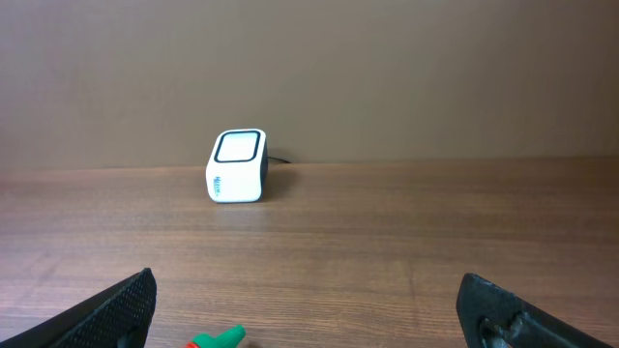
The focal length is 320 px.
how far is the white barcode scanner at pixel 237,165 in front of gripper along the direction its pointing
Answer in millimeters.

387 millimeters

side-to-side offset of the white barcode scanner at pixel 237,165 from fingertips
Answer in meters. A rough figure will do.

Left by 0.11 meters

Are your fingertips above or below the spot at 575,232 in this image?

Below

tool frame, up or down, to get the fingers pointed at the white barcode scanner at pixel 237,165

Down

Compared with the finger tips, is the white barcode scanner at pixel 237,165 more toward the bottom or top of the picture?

Top

